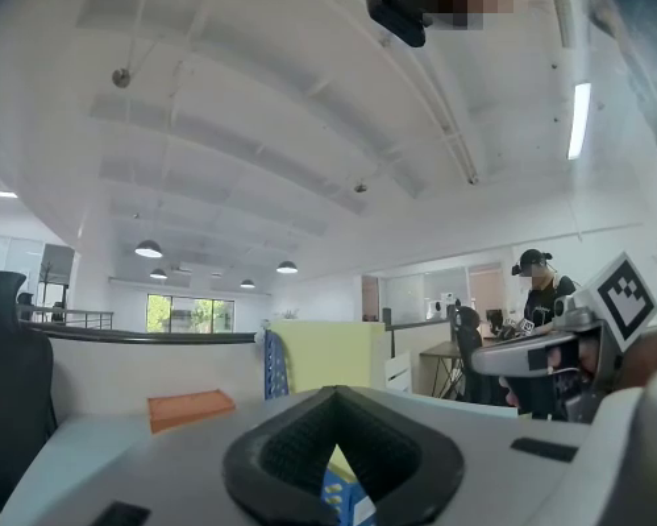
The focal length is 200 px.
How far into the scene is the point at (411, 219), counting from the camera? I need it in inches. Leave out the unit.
150.2
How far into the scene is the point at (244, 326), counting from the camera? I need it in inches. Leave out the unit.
232.1
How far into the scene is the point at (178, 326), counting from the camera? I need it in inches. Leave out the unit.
193.1
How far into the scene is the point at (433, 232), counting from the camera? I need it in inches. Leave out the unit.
135.2
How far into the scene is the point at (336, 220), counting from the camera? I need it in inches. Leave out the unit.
203.3
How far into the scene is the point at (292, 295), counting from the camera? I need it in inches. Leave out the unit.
252.3
